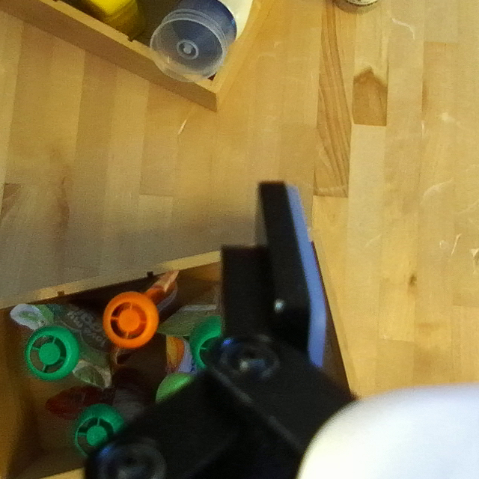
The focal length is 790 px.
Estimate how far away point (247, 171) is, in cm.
64.0
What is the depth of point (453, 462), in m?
0.07
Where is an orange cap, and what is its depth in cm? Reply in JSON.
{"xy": [132, 316], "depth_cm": 45.8}
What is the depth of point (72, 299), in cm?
56.0
